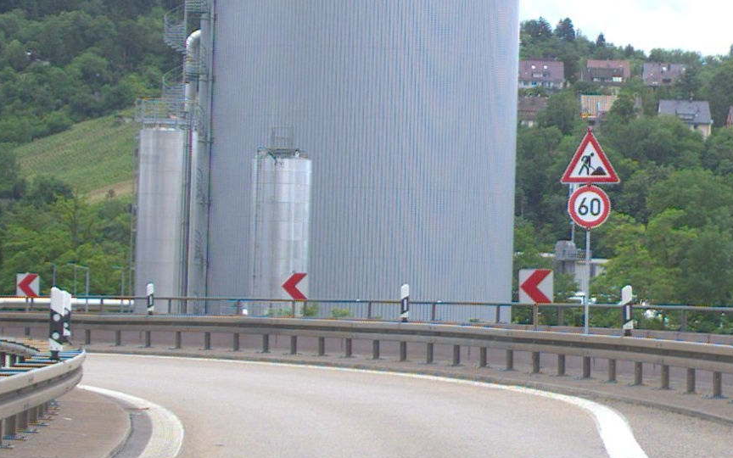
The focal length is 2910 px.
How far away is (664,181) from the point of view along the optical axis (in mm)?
40579

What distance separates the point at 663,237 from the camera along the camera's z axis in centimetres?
4065

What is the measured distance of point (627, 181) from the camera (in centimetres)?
4069

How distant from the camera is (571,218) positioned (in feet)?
134

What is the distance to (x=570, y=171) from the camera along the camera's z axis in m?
40.7

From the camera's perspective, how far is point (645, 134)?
40798mm

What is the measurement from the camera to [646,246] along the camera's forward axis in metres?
40.6

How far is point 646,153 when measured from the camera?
134 ft
